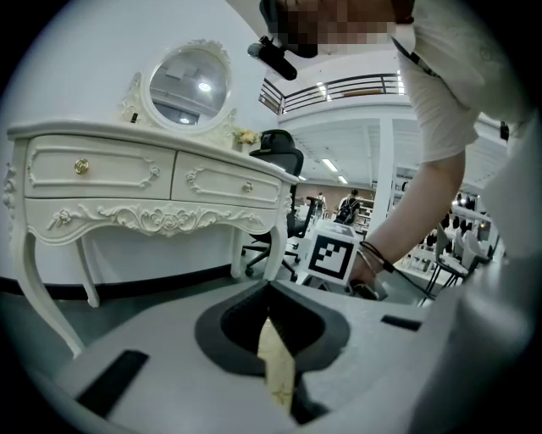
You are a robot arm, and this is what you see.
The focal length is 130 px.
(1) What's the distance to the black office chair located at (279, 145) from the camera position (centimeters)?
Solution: approx. 83.3 centimeters
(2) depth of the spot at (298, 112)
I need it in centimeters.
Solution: approx. 251.3 centimeters
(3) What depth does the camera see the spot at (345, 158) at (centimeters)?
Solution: approx. 385.4 centimeters
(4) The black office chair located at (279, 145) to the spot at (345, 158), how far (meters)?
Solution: approx. 4.231 meters
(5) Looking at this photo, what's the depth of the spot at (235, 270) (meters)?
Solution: approx. 0.906 meters
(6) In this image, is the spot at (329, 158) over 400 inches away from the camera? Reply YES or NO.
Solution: NO
